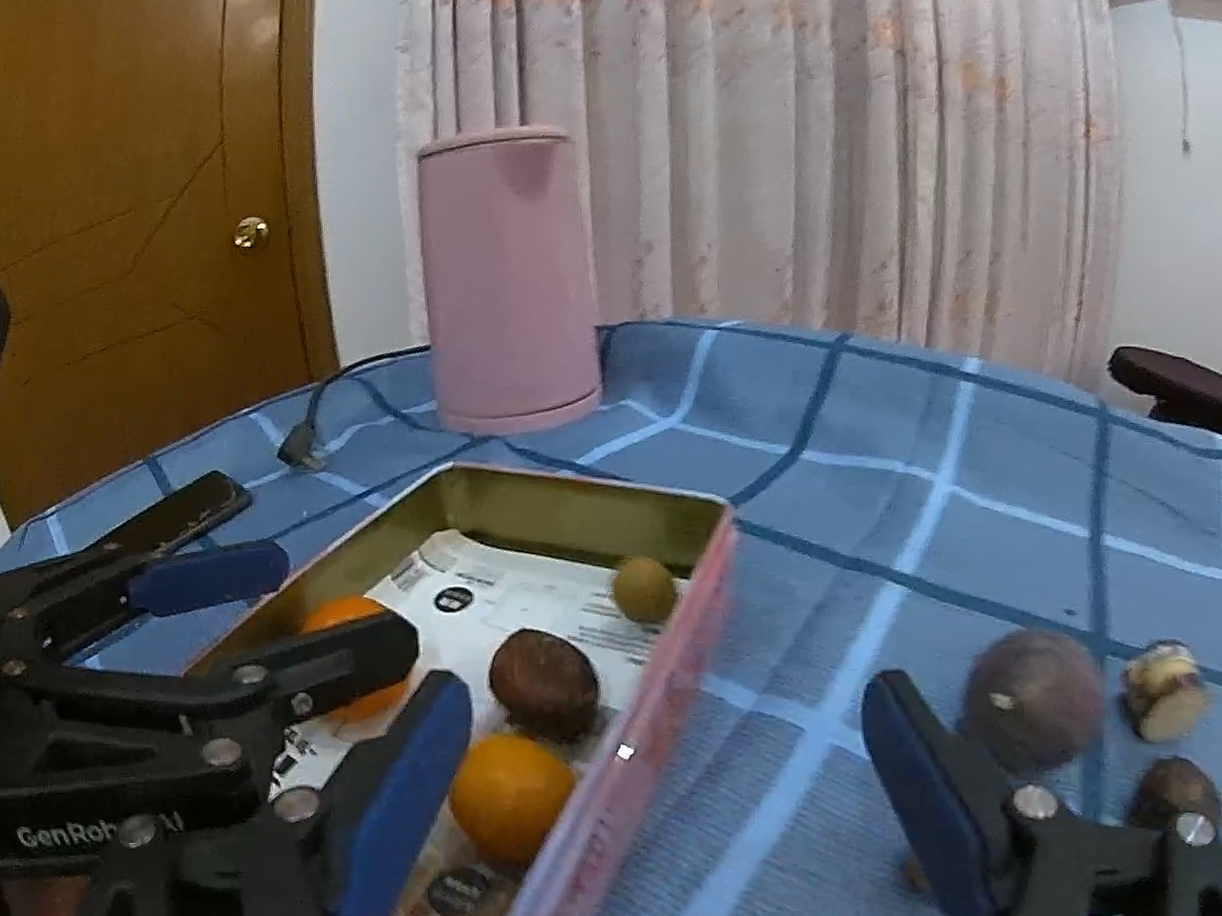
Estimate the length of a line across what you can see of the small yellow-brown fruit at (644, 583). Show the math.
True size ≈ 2.6 cm
Edges: (644, 556), (644, 622)
Size in the image = 622 − 556 = 66 px
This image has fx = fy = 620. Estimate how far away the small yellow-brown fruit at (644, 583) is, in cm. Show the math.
Depth = focal length × true size / size in the image = 620 × 2.6 / 66 = 24.4 cm
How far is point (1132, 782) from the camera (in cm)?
15.9
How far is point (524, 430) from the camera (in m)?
0.44
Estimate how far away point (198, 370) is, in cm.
85.0
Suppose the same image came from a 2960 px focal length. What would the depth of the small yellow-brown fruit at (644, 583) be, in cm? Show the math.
Depth = focal length × true size / size in the image = 2960 × 2.6 / 66 = 116.6 cm
